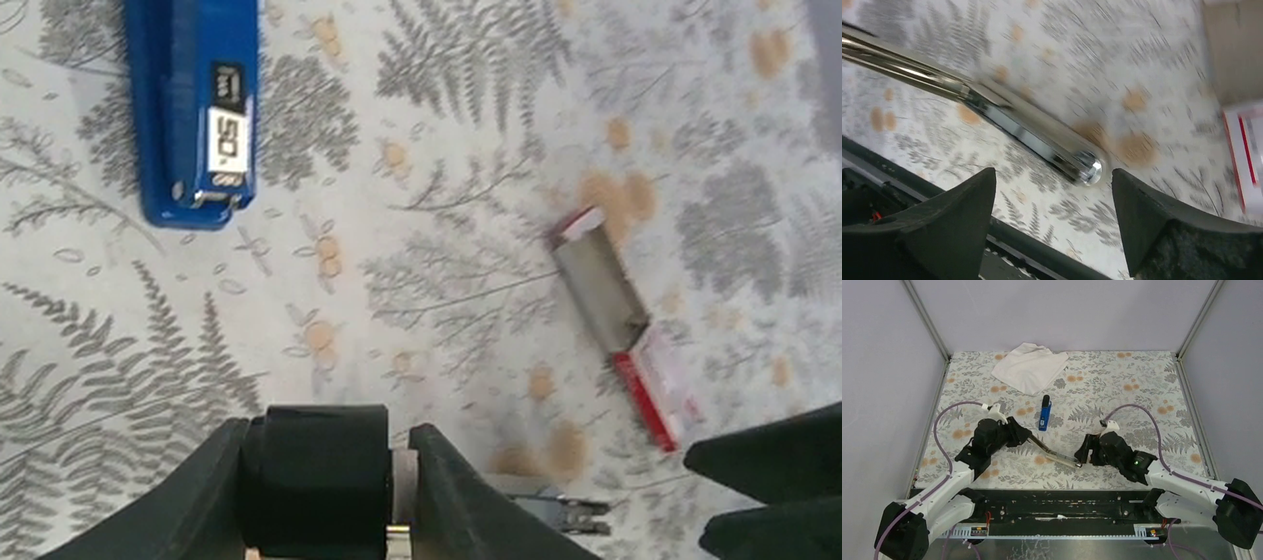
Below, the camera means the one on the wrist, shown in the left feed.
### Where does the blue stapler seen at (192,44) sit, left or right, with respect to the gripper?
left

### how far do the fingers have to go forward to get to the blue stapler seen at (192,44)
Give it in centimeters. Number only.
14.1

